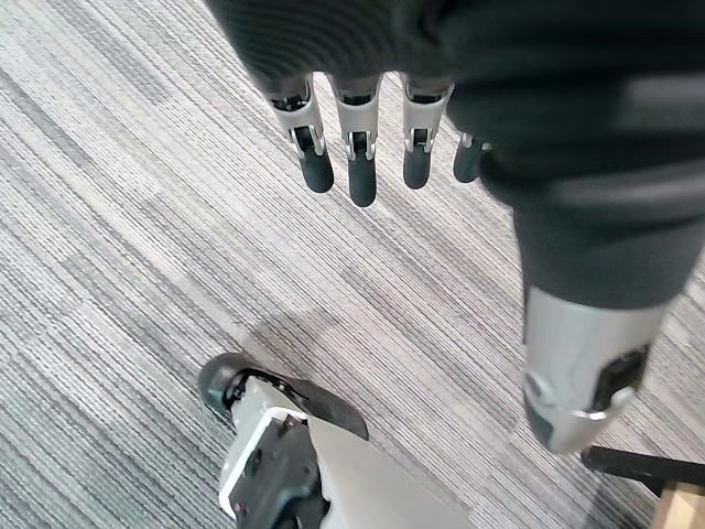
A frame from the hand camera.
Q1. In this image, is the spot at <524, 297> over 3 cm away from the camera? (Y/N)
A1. Y

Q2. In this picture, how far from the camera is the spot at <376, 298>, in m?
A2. Maybe 0.439 m.

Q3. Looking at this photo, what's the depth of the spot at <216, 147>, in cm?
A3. That's 44.5 cm.

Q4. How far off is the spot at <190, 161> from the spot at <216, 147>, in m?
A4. roughly 0.039 m

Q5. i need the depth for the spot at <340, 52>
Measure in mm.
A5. 64 mm or so.

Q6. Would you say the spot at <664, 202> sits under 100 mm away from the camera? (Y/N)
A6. Y

